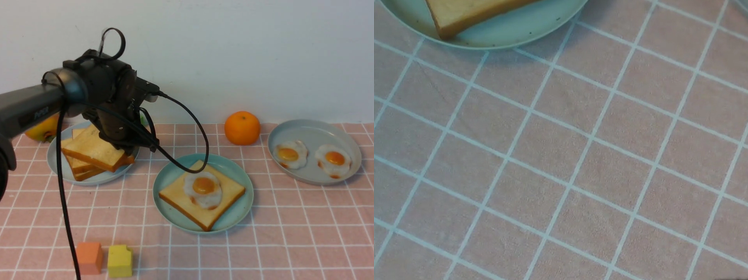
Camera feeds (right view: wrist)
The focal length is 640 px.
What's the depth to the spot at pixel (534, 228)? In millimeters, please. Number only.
438
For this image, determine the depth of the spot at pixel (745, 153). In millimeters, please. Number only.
472
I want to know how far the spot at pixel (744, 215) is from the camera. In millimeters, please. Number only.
455
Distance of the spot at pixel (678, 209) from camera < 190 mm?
no
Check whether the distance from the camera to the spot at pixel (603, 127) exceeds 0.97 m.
no
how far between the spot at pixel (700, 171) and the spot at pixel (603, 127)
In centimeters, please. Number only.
7.4
